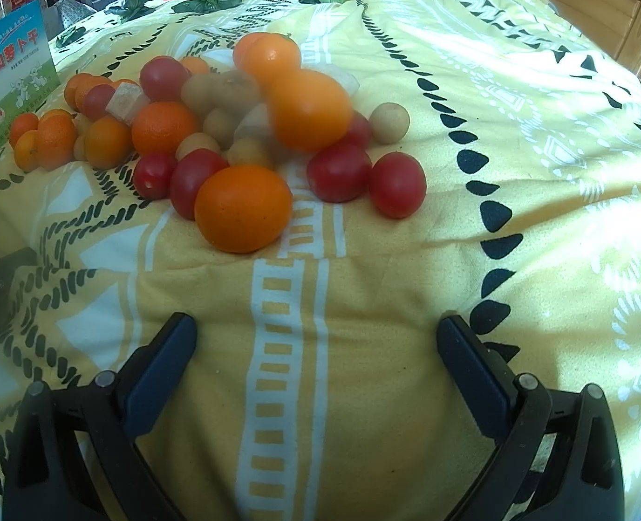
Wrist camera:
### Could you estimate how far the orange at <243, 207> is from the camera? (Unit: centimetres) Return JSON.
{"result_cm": 9.9}

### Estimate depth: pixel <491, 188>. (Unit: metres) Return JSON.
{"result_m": 0.119}

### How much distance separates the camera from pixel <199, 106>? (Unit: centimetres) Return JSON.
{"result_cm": 13.5}

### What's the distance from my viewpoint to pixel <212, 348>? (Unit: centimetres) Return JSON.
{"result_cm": 8.9}

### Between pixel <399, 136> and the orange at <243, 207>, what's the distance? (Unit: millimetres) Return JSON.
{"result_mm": 93}

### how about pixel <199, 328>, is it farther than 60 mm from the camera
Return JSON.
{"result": true}

